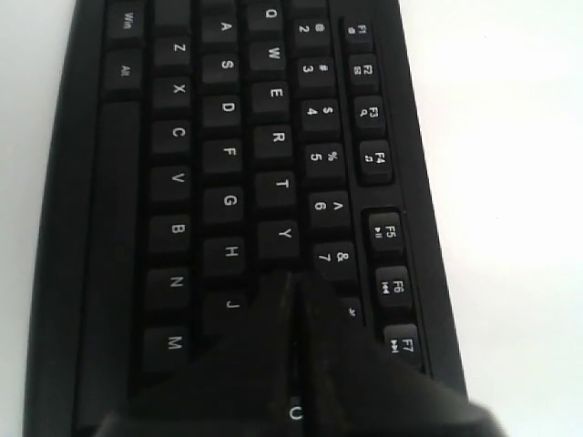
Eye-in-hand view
- Looking at this photo, would you say the point at [230, 370] is nearer to the camera than the point at [53, 121]? Yes or no?
= Yes.
- Which is farther from the spot the photo was taken from, the point at [562, 315] or the point at [522, 90]?
= point at [522, 90]
- Compared to the point at [275, 370], how much farther from the lens is the point at [194, 226], in inches? Number only.
= 3.6
- How far back from the lens is the point at [443, 88], in inches? Number only.
= 7.9
- What is the true 3D distance from the point at [53, 121] to the point at [562, 315], in inches? Number only.
= 8.6
